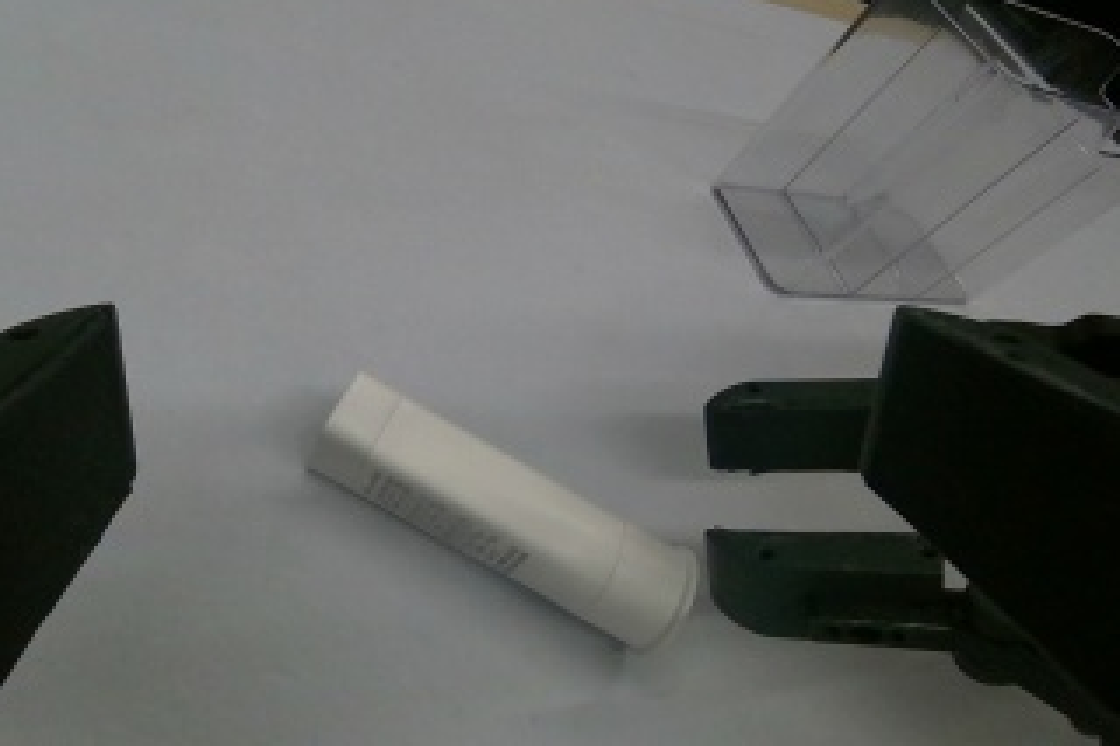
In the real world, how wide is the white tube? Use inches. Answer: The true width of the white tube is 0.9 inches.
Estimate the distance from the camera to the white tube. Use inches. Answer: Along the camera's viewing axis, the white tube is 6.6 inches out.
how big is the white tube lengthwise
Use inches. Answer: The physical length of the white tube comes to roughly 3.5 inches.
